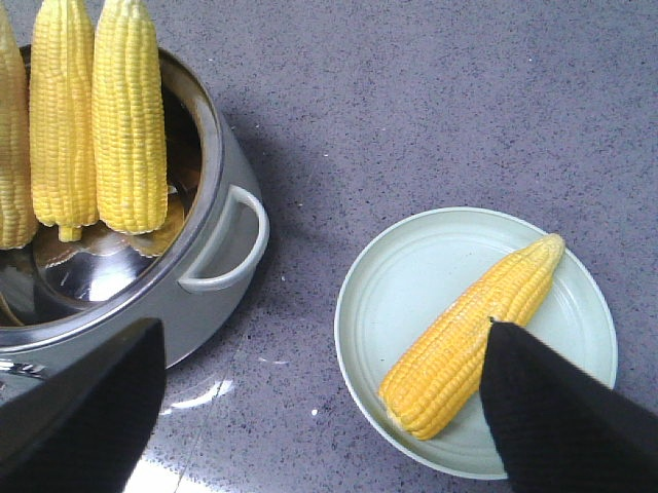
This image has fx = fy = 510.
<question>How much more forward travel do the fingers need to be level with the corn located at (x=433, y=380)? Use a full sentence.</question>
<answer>Counting only the direction the gripper points, the corn located at (x=433, y=380) is ahead of the jaw tips by 6.9 in.</answer>
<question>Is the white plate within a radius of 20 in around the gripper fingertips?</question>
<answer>Yes.</answer>
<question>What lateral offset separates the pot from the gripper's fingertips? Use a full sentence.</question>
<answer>To be in line with the pot, the fingertips should slide 7.9 in to the left.</answer>
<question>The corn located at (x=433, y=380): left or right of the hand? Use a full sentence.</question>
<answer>In the photo, the corn located at (x=433, y=380) is found to the right of the gripper.</answer>
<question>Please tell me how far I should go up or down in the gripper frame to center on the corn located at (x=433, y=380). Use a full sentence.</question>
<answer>In the end effector frame, the vertical misalignment between the approach axis and the corn located at (x=433, y=380) is 5.5 in down.</answer>
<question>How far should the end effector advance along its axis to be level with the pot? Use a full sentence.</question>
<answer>Along the tool axis, the pot sits beyond the tool tip by 10.3 in.</answer>
